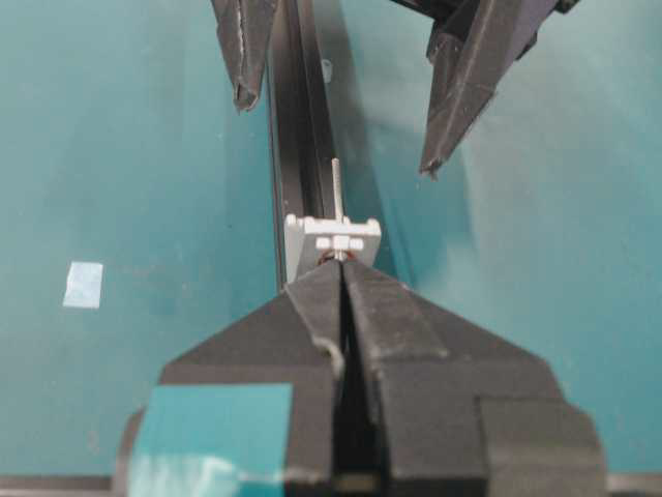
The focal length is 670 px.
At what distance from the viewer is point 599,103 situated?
344 millimetres

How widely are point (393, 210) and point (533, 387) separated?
0.628 feet

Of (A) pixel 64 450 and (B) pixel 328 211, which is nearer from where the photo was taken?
(A) pixel 64 450

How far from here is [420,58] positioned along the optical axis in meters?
0.340

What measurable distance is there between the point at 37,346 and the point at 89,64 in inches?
5.53

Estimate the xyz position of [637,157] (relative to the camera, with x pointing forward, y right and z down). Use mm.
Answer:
(319, 148, -48)

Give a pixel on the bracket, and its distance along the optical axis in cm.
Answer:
(334, 236), 17.6 cm

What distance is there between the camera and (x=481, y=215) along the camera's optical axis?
27.2cm

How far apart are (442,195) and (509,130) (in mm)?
63

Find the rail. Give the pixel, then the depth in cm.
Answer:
[298,124], 23.2 cm

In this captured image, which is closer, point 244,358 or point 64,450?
point 244,358

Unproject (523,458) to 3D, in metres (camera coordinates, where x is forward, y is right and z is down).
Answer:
(0.067, 0.020, 0.020)

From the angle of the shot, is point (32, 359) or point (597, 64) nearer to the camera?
point (32, 359)

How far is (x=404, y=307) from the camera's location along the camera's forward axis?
0.108 m

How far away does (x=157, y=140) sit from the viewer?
263 mm

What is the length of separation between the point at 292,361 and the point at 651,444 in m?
0.180

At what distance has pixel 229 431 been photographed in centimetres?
7.0

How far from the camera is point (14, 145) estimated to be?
0.248 m

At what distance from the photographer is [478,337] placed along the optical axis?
9.2 cm
